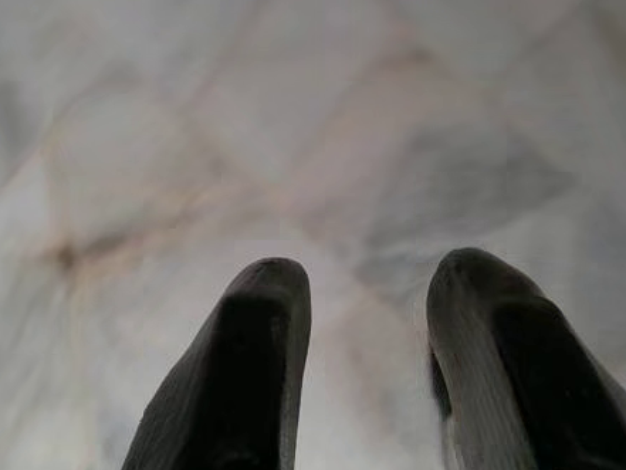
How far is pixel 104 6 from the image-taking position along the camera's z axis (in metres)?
0.798

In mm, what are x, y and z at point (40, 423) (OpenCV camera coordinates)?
(-332, 230, 714)

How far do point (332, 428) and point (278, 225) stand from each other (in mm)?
242

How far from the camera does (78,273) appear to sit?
726mm

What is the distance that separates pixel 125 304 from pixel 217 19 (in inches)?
15.39

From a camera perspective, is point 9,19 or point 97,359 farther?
point 9,19

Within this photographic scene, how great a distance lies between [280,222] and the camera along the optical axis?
2.255 feet

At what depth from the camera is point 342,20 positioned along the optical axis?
77.1 cm

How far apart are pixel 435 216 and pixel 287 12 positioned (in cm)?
34.3

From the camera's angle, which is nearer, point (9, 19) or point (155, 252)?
point (155, 252)

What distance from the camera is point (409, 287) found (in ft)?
2.167

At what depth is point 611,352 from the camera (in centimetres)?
62.4

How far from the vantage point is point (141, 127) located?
0.758 m

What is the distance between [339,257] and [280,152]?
15.0 cm

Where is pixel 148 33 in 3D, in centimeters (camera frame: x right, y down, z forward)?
(-22.0, -27.0, 78.6)

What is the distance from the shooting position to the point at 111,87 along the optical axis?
0.780 metres

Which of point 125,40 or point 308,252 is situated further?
point 125,40

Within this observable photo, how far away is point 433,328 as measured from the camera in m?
0.098

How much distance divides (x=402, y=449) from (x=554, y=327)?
24.54 inches

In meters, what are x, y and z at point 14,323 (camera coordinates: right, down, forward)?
(-0.374, 0.111, 0.737)

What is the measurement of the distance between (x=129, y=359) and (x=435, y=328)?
66.1cm
